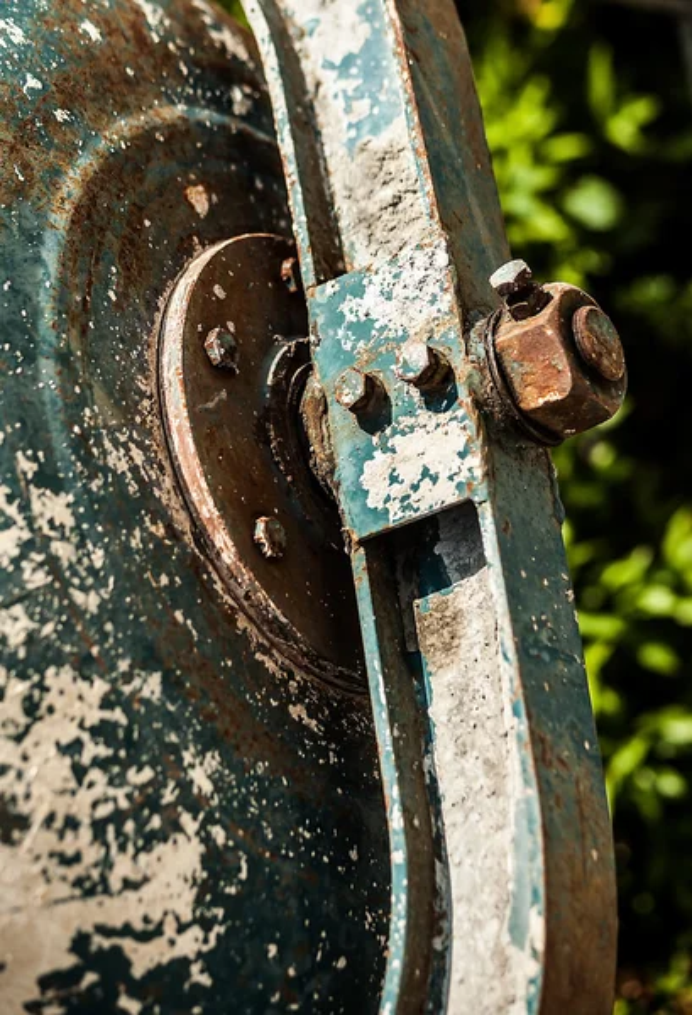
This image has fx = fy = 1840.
- Teleop here, how wide is the hex nut near [554, 367] so I can set the jaws?
- 4.2 cm
- Need to know how long the round metal plate near [254, 452] is before moving on.
- 15.6 cm
- Please report the distance between the lens and the hex nut near [554, 367].
- 61.4 cm
